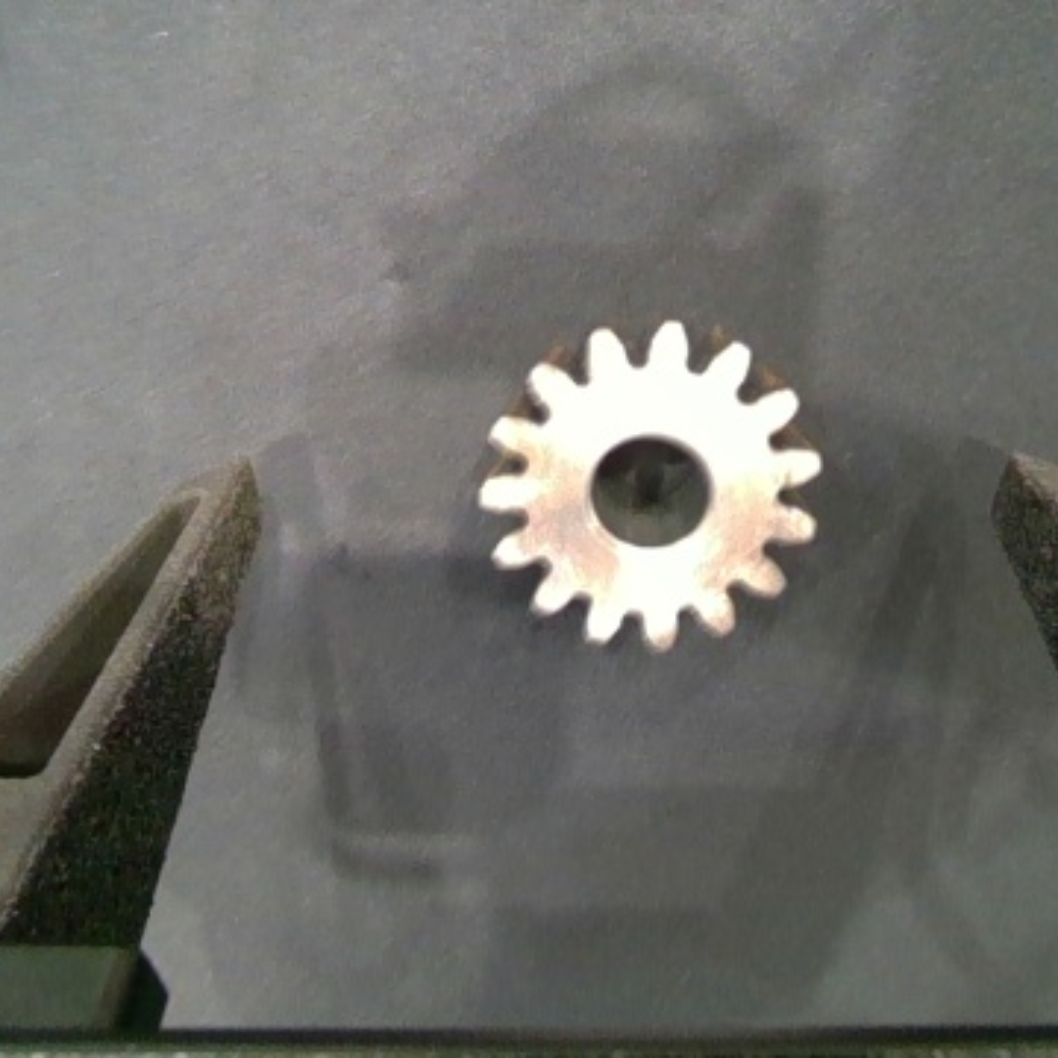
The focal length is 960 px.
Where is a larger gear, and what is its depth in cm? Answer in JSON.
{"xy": [653, 401], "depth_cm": 11.7}
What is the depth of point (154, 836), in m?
0.092
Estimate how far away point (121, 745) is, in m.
0.084
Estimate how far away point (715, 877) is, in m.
0.165
